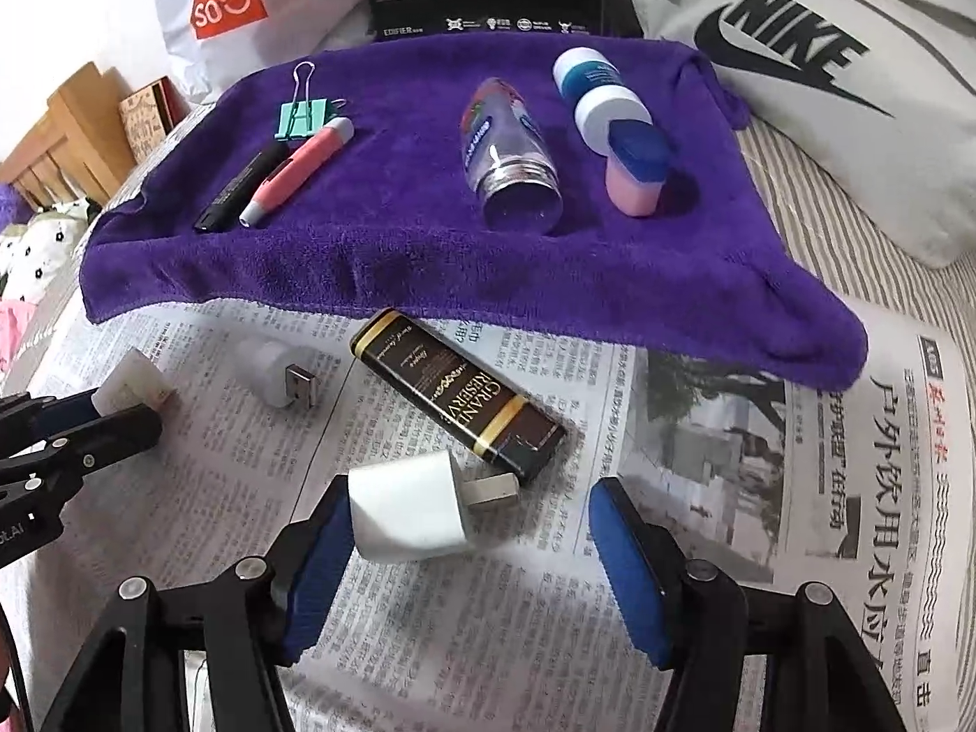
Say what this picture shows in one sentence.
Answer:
A gripper with blue pads reaches over newspaper and a towel with various small household items on them.
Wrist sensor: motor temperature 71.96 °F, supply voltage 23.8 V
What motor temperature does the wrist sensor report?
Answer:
71.96 °F
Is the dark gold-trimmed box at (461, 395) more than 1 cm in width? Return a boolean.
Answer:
True
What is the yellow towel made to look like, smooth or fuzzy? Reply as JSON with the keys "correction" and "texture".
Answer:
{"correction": "The towel is purple, not yellow.", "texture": "fuzzy"}
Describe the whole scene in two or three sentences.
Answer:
Small objects are spread over printed newspaper and a cloth, on top of a striped fabric surface. Black gripper jaws come in from the bottom, and another gripper is partly visible at the left. Bags and a dark box sit in the background.
